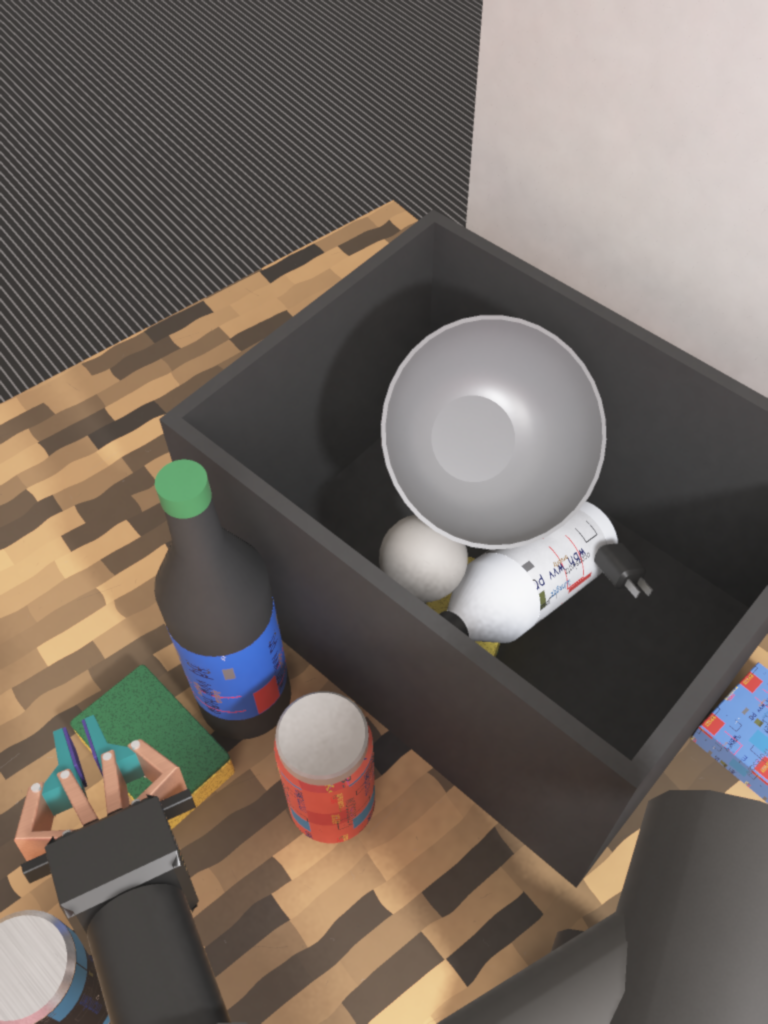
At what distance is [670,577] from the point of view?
876 mm

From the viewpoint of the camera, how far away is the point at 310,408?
32.79 inches

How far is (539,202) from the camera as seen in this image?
1170 mm

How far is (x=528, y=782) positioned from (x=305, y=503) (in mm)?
365

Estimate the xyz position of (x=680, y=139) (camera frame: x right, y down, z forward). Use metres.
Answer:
(0.284, -0.357, 0.951)

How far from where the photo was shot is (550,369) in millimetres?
747

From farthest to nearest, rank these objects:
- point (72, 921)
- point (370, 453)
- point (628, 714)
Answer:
point (370, 453) > point (628, 714) > point (72, 921)

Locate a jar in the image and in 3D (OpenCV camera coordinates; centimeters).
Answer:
(326, 766), at (-3.7, 16.4, 64.0)

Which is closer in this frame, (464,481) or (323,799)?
(323,799)

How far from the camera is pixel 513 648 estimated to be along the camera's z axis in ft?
2.75

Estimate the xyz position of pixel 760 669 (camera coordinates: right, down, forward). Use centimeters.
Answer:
(30.2, 12.7, 79.8)

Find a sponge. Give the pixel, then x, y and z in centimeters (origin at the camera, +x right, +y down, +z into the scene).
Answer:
[161, 729], at (-17.2, 16.8, 76.6)

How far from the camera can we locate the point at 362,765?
658 mm

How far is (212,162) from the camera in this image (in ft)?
7.42

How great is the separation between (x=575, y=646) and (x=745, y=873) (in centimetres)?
48.8

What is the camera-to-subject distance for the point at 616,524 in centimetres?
90.8

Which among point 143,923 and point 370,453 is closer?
point 143,923

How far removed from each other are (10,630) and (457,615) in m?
0.40

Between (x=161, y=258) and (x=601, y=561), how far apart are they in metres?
1.55
